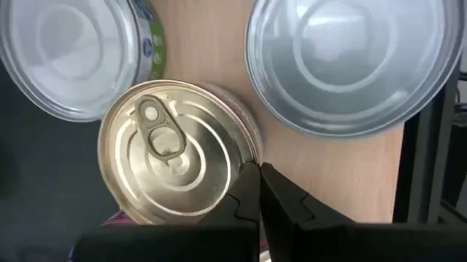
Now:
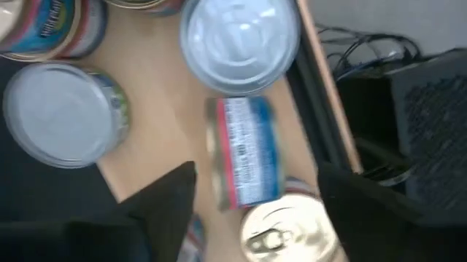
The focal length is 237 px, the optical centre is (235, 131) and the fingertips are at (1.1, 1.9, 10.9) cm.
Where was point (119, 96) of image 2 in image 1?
[155, 39]
